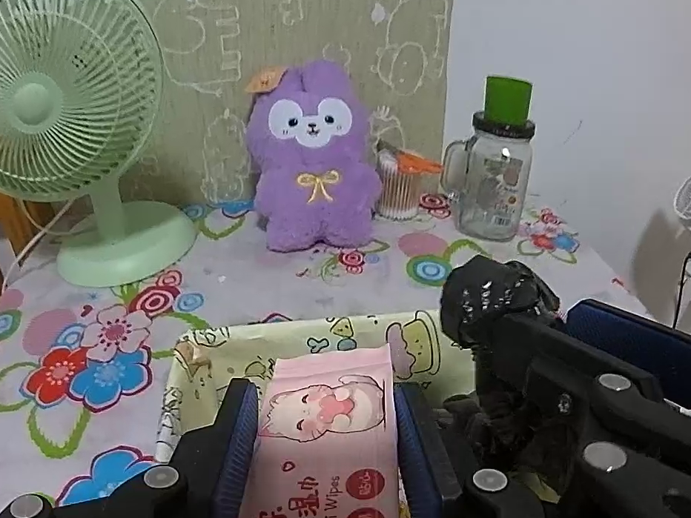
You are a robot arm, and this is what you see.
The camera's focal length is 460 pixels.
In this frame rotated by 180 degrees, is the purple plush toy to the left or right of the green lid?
right
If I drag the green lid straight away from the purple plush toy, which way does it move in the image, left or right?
right
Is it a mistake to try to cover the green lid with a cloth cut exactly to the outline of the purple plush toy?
no
